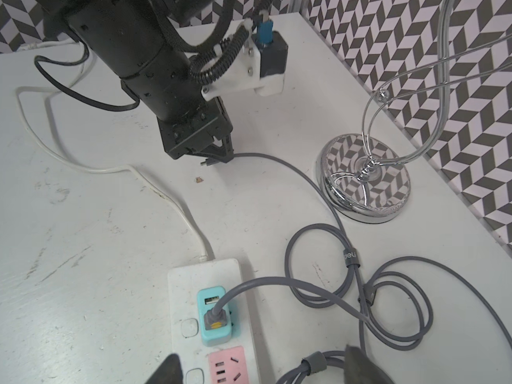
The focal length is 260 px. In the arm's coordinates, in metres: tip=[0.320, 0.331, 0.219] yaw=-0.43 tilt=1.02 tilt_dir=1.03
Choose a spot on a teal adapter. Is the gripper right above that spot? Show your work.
Teal adapter: pixel (217, 336)
Spot straight below the gripper: (210, 376)
Error right in the picture ≈ 0.001 m
Error up in the picture ≈ 0.028 m
Picture right, in the arm's axes = (cos(yaw), sin(yaw)) = (cos(-0.43), sin(-0.43)) = (0.909, -0.417)
Picture up, in the arm's axes = (-sin(yaw), cos(yaw)) = (0.417, 0.909)
Move = error right × picture right + error up × picture up = 0.001 × (0.909, -0.417) + 0.028 × (0.417, 0.909) = (0.013, 0.025) m
Target = tip + move = (0.320, 0.331) + (0.013, 0.025) = (0.333, 0.356) m
Distance to move = √(0.013² + 0.025²) = 0.028 m
Lined up (within 0.02 m)? 0.028 ≥ 0.02, so no
